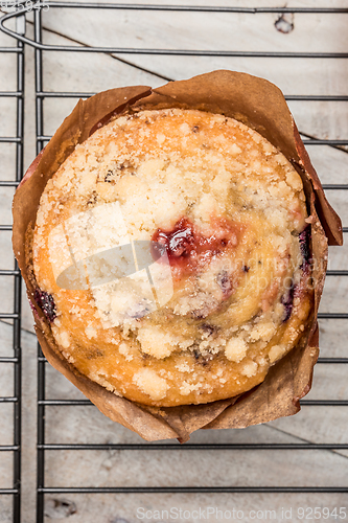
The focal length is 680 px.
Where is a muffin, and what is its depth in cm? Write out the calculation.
Position in the image: (177, 253)
Edge pixels: (164, 87), (195, 429)
Size in pixels = √((195 - 164)² + (429 - 87)²) = 343 px
Physical size ≈ 9.5 cm
Depth = focal length · physical size / size in pixels = 680 · 9.5 / 343 = 18.8 cm
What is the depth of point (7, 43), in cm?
23.3
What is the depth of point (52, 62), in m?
0.235
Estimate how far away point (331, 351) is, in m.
0.236
